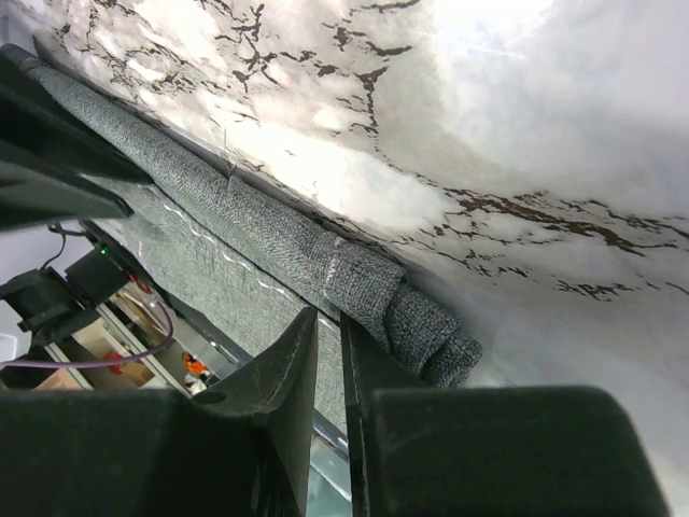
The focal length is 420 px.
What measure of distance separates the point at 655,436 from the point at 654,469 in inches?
0.58

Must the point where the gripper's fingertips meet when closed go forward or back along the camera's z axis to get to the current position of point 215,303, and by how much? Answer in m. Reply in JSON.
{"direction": "forward", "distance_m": 0.100}

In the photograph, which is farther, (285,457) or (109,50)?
(109,50)

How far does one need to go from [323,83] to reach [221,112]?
0.161 ft

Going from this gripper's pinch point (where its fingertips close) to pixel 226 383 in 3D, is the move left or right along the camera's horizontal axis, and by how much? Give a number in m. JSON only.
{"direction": "left", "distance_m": 0.017}

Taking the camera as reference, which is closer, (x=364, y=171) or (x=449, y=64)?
(x=449, y=64)

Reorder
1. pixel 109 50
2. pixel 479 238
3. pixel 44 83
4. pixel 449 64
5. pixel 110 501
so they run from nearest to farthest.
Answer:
1. pixel 110 501
2. pixel 449 64
3. pixel 479 238
4. pixel 109 50
5. pixel 44 83

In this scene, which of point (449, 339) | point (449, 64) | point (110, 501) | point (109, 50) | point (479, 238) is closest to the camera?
point (110, 501)

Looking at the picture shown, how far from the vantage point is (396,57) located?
0.070m

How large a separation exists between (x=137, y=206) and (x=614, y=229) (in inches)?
9.18

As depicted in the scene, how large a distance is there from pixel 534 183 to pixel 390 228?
0.042 metres

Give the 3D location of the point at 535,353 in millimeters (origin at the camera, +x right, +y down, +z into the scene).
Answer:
(45, 22, 101)

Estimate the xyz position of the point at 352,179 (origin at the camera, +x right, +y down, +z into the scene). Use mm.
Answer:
(1, -20, 102)

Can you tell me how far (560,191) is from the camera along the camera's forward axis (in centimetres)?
6.7

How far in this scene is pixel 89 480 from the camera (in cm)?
3.0

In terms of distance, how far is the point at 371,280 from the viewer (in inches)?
4.44

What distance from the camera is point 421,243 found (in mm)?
102

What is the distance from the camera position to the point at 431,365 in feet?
0.361

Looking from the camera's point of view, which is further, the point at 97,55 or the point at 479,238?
the point at 97,55

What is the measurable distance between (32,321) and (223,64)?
0.511 metres

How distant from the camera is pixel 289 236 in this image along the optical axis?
13.1 cm

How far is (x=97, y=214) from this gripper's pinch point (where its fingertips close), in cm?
12.4

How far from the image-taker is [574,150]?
0.061m

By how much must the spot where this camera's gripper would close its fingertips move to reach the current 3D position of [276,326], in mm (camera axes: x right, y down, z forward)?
(-28, 12, 52)

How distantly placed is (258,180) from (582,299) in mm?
99

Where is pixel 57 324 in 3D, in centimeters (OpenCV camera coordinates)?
(-35.2, 7.8, 50.8)

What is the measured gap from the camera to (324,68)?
0.273 ft
